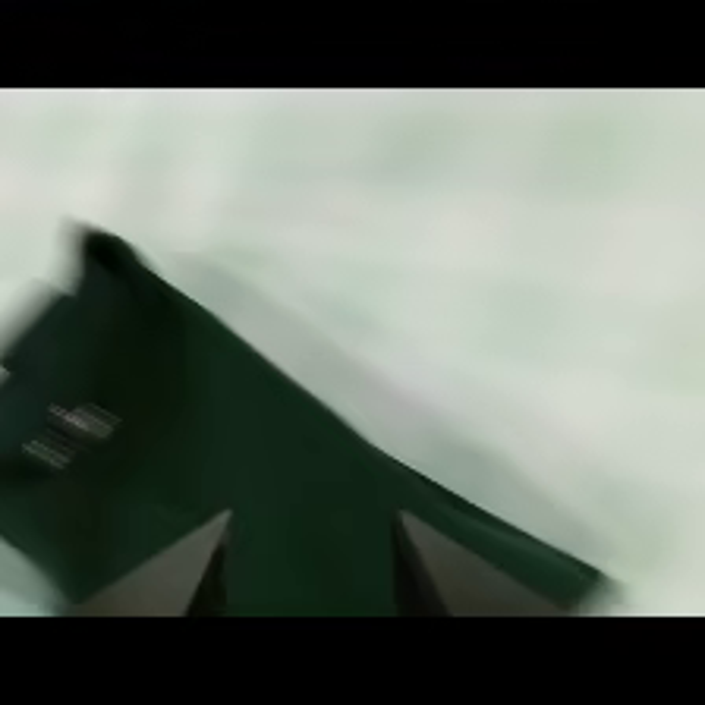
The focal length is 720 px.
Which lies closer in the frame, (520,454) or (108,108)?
(520,454)

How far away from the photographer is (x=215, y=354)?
36.9cm

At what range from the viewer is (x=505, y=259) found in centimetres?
32.6

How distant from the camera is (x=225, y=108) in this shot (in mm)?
409

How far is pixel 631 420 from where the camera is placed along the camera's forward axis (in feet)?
0.967

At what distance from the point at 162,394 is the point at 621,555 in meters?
0.227

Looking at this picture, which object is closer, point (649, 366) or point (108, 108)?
point (649, 366)

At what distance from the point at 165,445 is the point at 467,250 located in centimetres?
17.7

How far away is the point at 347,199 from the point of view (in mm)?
366

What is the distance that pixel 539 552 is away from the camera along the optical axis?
0.988 ft

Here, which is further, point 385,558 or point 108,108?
point 108,108

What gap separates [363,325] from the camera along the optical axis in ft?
1.155

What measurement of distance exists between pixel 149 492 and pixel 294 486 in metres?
0.080

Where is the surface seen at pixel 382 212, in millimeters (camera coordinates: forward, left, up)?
(357, -38, 89)

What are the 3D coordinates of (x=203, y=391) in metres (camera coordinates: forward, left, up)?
(0.365, 0.052, 0.000)

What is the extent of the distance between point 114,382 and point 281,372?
0.091 m

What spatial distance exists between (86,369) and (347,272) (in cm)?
15.1

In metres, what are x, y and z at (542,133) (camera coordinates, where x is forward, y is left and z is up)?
(0.326, -0.107, 0.116)

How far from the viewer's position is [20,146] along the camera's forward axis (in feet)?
1.558

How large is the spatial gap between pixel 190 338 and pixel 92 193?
0.451ft

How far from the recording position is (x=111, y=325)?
1.285 ft
